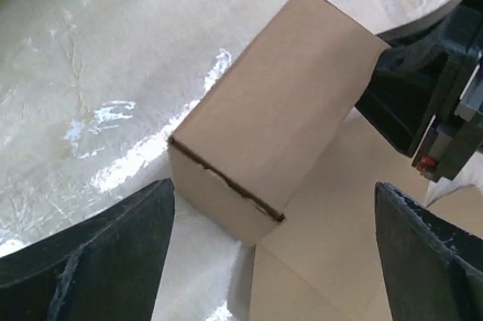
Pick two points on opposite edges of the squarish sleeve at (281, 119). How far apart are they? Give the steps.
Actual size: about 5.7 cm
Endpoints: (222, 77), (324, 150)
Size in pixels = sqrt((324 - 222)^2 + (150 - 77)^2) = 125 px
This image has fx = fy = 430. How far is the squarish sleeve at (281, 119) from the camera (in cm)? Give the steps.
Distance from the camera = focal length * actual size / size in pixels = 430 * 5.7 / 125 = 19.6 cm
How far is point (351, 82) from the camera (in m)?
0.21
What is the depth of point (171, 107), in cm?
28.2
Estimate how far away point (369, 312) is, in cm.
30.0
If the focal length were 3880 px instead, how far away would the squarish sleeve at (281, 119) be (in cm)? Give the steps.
Distance from the camera = focal length * actual size / size in pixels = 3880 * 5.7 / 125 = 176.9 cm
